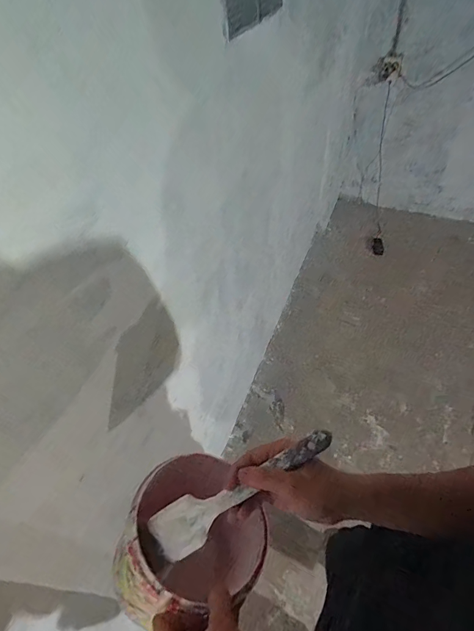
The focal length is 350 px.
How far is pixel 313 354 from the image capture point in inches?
76.19

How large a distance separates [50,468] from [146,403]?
30.1 centimetres

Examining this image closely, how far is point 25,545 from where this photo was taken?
0.52 metres

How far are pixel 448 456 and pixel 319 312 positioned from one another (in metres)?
0.96

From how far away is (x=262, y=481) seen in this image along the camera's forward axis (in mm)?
361

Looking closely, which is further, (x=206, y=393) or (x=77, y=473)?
(x=206, y=393)

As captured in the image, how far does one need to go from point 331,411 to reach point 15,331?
157.4 centimetres

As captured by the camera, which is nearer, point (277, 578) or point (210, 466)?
point (210, 466)

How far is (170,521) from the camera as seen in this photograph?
0.38 m

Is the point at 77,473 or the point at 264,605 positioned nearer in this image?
the point at 77,473

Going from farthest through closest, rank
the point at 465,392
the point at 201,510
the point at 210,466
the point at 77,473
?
1. the point at 465,392
2. the point at 77,473
3. the point at 210,466
4. the point at 201,510

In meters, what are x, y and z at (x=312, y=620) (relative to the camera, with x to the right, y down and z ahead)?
(0.265, 1.074, 1.218)

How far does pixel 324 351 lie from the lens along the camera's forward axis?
1.91 meters

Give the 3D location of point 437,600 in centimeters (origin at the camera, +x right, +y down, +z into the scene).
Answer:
(23.1, 32.8, 39.9)

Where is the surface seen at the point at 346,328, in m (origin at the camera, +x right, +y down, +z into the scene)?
(0.622, 0.075, 1.975)

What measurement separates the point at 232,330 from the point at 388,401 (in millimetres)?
925

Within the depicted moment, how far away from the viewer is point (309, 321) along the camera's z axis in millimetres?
2086

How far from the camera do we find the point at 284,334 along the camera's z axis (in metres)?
2.01

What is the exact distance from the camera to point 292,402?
176.4cm

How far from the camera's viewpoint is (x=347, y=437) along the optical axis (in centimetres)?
165.5

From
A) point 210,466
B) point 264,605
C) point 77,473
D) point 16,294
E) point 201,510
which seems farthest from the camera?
point 264,605

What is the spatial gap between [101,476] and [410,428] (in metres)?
1.50

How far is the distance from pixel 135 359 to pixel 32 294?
0.30 metres
